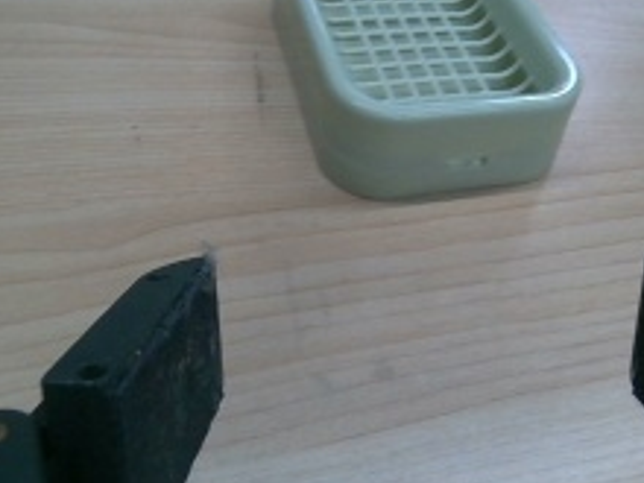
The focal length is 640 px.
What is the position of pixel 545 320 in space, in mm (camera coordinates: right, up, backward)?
(65, -23, -180)

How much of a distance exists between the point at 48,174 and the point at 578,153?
179 millimetres

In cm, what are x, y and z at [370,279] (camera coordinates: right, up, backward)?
(1.4, -1.1, -18.5)

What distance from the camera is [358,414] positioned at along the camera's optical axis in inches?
6.27

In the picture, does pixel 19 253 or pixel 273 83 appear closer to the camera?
pixel 19 253

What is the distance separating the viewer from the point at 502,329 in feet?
0.582

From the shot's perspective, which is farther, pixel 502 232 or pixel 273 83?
pixel 273 83

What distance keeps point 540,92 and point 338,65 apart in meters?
0.063

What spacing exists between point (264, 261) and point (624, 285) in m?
0.110

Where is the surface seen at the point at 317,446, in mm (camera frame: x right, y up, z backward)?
(-1, -50, -153)

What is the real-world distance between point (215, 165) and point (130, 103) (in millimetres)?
42

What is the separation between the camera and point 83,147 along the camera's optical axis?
211 millimetres

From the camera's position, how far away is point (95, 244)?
18.7 centimetres

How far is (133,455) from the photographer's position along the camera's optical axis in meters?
0.069

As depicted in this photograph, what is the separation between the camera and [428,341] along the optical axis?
0.174 meters

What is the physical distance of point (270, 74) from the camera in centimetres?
24.1

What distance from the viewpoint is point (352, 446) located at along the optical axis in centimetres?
15.4

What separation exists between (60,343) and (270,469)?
0.210ft

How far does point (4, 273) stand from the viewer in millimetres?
179

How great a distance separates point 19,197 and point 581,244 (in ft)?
0.571

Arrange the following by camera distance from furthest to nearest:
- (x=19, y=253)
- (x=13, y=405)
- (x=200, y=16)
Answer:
(x=200, y=16)
(x=19, y=253)
(x=13, y=405)

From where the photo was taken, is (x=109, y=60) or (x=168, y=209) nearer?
(x=168, y=209)

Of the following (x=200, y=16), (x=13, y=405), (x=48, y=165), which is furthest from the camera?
(x=200, y=16)
